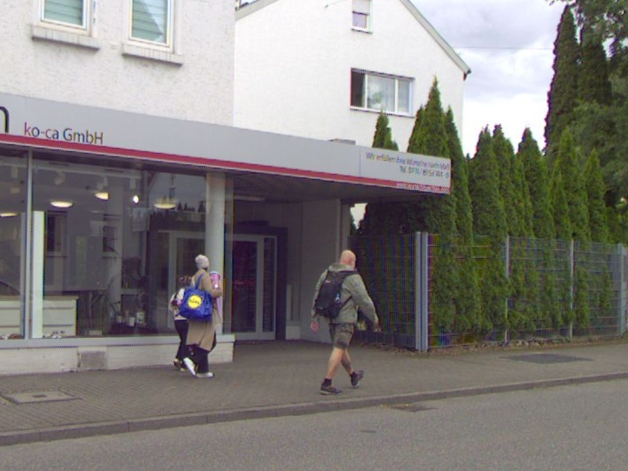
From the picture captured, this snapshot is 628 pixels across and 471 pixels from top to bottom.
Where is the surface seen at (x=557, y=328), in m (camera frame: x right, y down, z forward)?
(5.10, 1.97, 20.23)

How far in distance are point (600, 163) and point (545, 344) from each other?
834 cm

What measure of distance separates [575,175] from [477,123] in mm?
3766

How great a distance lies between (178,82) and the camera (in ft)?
42.1

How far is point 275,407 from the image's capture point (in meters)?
9.87

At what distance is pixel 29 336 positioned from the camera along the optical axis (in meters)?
10.9

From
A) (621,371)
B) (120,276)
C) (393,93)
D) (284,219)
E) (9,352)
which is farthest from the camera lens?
(393,93)

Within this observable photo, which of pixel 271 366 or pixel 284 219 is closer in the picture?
pixel 271 366

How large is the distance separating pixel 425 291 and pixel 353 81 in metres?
22.5

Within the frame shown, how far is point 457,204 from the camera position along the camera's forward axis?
57.3 feet

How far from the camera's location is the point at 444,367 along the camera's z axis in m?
13.7

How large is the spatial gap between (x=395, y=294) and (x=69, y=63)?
810 cm

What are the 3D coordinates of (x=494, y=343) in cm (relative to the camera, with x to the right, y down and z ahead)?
(330, 198, 1739)

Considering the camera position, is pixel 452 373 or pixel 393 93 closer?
pixel 452 373

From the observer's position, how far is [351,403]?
10.5 m

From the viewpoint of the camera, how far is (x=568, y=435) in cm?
862

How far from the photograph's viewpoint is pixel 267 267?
18131 mm

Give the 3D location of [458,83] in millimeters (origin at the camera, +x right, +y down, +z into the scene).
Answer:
(5487, -5799, 36559)

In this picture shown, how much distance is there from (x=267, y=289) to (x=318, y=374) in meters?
7.39

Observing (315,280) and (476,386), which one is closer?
(315,280)

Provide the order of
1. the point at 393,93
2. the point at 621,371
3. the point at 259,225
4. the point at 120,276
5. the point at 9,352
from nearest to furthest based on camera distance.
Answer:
the point at 9,352, the point at 621,371, the point at 120,276, the point at 259,225, the point at 393,93

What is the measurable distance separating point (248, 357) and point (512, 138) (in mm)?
9205

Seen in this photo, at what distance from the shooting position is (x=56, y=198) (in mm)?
19430
